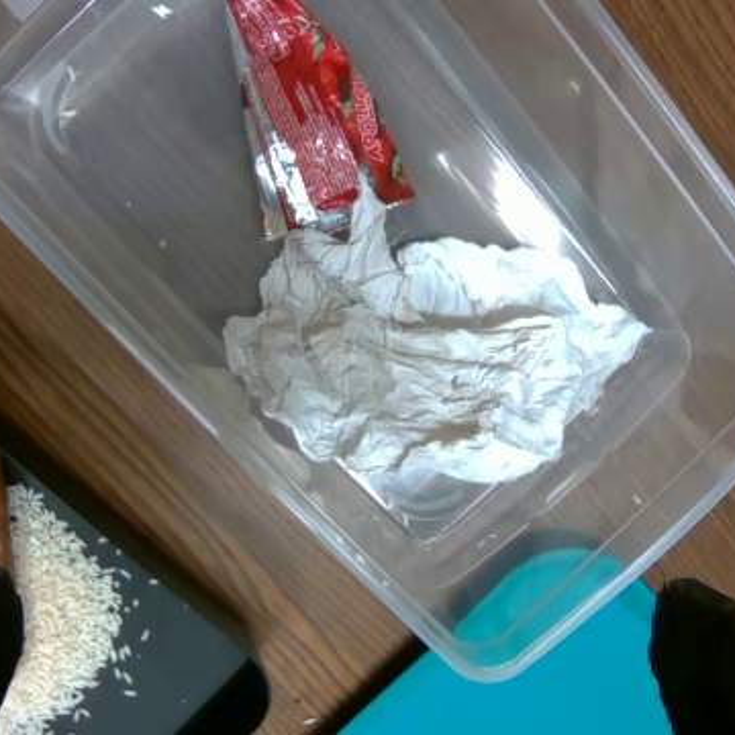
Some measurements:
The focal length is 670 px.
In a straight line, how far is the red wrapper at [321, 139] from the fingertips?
217 mm

